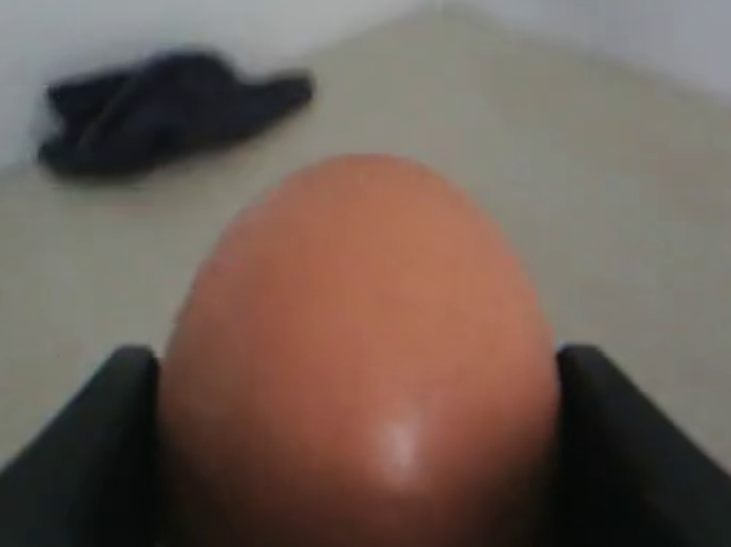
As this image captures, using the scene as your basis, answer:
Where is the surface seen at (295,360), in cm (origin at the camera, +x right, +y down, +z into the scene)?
(-0.6, 0.8, 9.6)

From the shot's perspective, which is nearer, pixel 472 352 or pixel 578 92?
pixel 472 352

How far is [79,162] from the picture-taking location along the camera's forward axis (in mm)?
775

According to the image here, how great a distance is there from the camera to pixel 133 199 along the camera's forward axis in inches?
29.25

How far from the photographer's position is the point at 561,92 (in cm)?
73.9

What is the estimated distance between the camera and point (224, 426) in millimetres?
98

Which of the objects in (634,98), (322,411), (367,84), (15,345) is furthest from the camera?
(367,84)

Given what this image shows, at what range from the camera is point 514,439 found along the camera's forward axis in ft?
0.330

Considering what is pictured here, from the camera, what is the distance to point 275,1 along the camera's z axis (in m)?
0.857

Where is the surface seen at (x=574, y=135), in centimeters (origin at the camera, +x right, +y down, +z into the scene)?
(13.7, -9.0, 68.1)

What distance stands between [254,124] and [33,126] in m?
0.179

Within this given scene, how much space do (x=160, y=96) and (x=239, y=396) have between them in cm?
70.6

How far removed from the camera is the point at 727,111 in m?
0.661

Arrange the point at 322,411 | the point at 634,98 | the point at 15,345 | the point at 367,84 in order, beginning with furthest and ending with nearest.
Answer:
the point at 367,84 > the point at 634,98 > the point at 15,345 > the point at 322,411

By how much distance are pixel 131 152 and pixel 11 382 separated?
0.226 meters

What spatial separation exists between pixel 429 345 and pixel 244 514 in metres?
0.022

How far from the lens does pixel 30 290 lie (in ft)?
2.171

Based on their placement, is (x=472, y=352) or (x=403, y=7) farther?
(x=403, y=7)

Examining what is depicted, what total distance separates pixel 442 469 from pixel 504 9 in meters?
0.793

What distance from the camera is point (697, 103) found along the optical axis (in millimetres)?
682

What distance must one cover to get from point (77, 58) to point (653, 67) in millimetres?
430

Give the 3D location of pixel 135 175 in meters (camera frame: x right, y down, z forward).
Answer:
(-0.170, -0.072, 0.772)

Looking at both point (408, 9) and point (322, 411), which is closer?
point (322, 411)
